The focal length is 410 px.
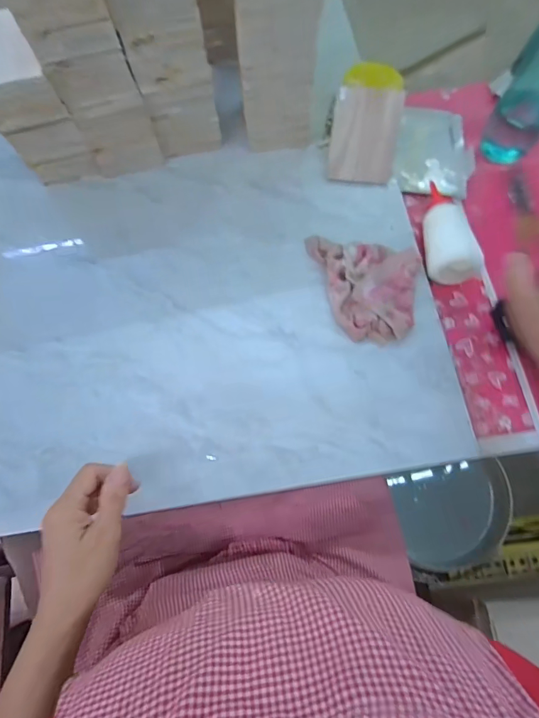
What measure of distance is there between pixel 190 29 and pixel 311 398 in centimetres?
43.3

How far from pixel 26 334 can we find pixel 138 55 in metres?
0.353

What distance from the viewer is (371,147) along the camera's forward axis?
55.8 cm

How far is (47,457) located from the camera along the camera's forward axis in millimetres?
485

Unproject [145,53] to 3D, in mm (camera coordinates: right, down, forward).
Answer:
(-139, -342, 453)

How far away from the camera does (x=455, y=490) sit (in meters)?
0.802

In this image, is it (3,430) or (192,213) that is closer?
(3,430)

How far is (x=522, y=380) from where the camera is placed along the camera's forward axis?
0.501 metres

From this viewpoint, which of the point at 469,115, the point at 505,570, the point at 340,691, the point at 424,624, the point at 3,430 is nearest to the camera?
the point at 340,691

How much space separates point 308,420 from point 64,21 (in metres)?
0.488

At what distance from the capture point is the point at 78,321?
519 millimetres

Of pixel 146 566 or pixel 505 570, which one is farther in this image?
pixel 505 570

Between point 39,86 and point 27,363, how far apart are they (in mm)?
319

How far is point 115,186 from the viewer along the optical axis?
1.957 feet

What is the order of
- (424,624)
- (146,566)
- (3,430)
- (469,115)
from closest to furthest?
(424,624) < (3,430) < (146,566) < (469,115)

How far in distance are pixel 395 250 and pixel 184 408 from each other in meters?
0.344

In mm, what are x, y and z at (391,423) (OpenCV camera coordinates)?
(145, 77, 481)

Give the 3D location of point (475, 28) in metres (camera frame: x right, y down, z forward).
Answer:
(0.338, -0.544, 0.667)

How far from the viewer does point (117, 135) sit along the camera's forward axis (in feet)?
1.762

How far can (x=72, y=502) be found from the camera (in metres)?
0.353

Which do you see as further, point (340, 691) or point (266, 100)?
point (266, 100)

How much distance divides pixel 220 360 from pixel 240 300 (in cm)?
8.6

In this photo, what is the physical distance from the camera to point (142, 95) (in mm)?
497
